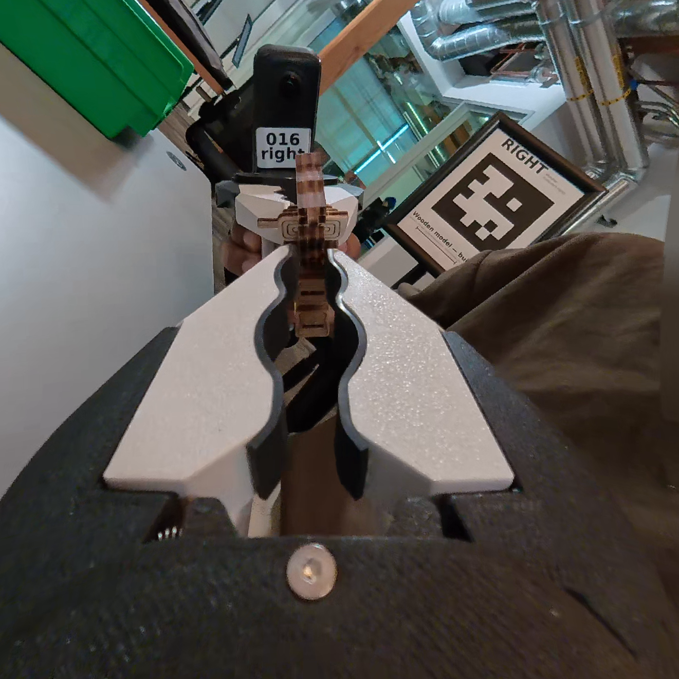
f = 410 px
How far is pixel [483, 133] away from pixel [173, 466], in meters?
The distance of pixel [483, 133] from pixel [173, 466] is about 0.862 meters.
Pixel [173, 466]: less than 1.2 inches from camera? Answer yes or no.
No.
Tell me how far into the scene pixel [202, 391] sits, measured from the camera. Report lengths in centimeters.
Measured from the camera, pixel [202, 391] is 7.9 centimeters away.
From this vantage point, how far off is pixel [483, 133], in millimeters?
Seen from the camera, pixel [483, 133] lies at a depth of 760 millimeters.
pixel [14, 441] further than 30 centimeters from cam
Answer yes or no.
No.
